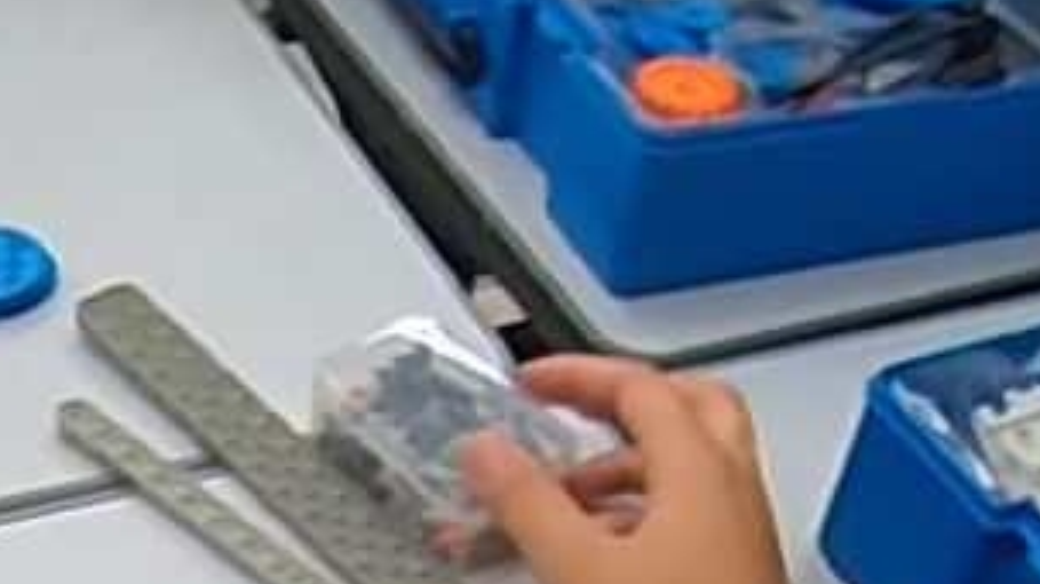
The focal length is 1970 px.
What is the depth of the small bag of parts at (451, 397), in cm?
60.5
